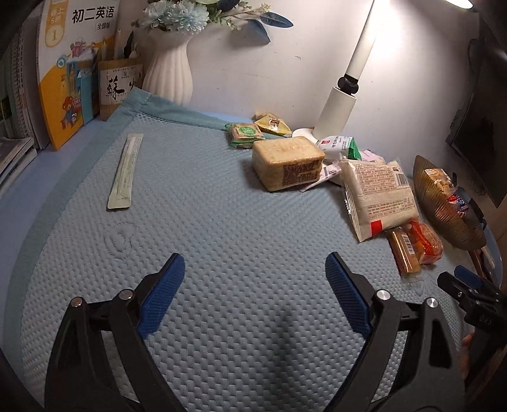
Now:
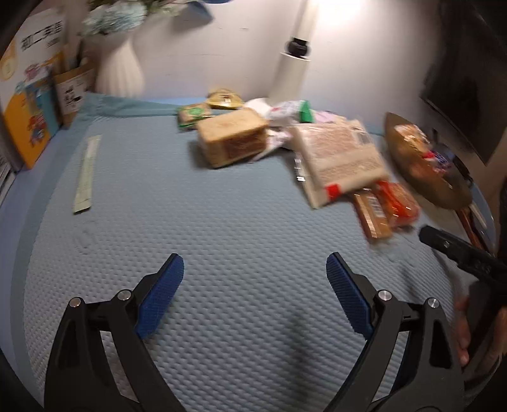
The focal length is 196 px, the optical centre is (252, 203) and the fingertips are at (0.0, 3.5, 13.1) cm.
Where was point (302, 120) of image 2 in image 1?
[350, 156]
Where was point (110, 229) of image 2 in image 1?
[154, 236]
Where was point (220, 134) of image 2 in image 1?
[280, 158]
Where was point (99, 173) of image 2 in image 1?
[141, 173]
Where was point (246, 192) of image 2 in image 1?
[301, 219]
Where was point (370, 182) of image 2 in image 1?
[405, 222]
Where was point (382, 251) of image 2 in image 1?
[412, 285]
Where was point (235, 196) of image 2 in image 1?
[291, 221]
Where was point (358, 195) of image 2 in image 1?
[395, 233]
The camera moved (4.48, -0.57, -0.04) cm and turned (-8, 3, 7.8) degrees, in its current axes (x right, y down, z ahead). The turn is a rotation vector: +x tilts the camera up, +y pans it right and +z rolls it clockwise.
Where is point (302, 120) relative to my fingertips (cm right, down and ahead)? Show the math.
Match in image 1: (350, 156)
Lens distortion: too large to triangulate
Estimated depth ≈ 22.8 cm
Right of the camera ≈ 6.3 cm
Down from the camera ≈ -10.6 cm
Offset = (right, down, depth) − fingertips = (6.3, -10.6, 22.8) − (0.0, 3.5, 13.1) = (6.3, -14.1, 9.7) cm
If I closed now, would that point be between the fingertips? no
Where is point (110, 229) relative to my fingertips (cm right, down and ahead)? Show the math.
Match in image 1: (154, 236)
Lens distortion: too large to triangulate
Estimated depth ≈ 14.4 cm
Right of the camera ≈ -13.1 cm
Down from the camera ≈ 2.3 cm
Offset = (right, down, depth) − fingertips = (-13.1, 2.3, 14.4) − (0.0, 3.5, 13.1) = (-13.1, -1.2, 1.3) cm
If I closed now, would that point be between the fingertips? no
